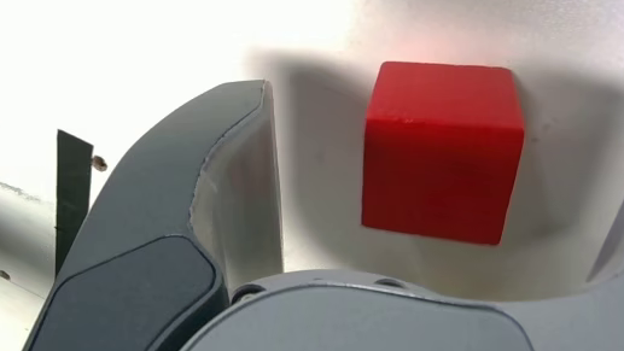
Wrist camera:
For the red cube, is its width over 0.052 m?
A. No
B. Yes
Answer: A
